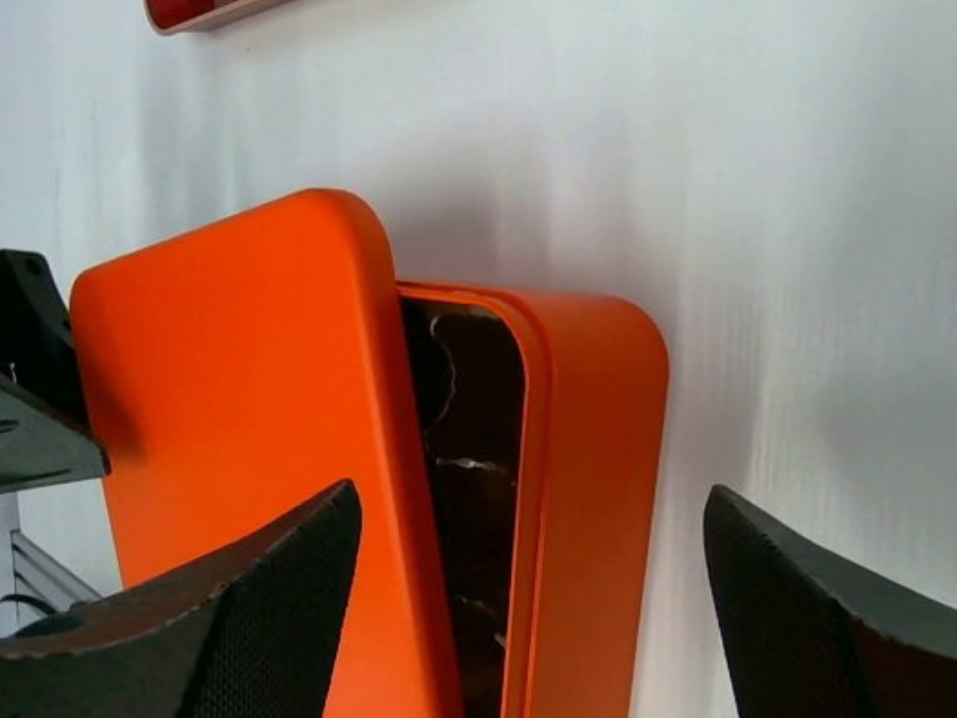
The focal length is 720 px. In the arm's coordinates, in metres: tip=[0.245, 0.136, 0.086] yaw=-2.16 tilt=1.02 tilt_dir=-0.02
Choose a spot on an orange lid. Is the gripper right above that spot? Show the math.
Orange lid: pixel (242, 351)
Where the gripper would land: (700, 469)
Offset right in the picture ≈ -0.113 m
Offset up in the picture ≈ 0.033 m
Picture right, in the arm's axes = (cos(yaw), sin(yaw)) = (cos(-2.16), sin(-2.16)) = (-0.556, -0.831)
Picture up, in the arm's axes = (-sin(yaw), cos(yaw)) = (0.831, -0.556)
Move = offset right × picture right + offset up × picture up = -0.113 × (-0.556, -0.831) + 0.033 × (0.831, -0.556) = (0.090, 0.076) m
New position = tip + move = (0.245, 0.136) + (0.090, 0.076) = (0.335, 0.212) m
Distance to move = √(0.090² + 0.076²) = 0.118 m
Lined up (within 0.02 m)? 0.118 ≥ 0.02, so no
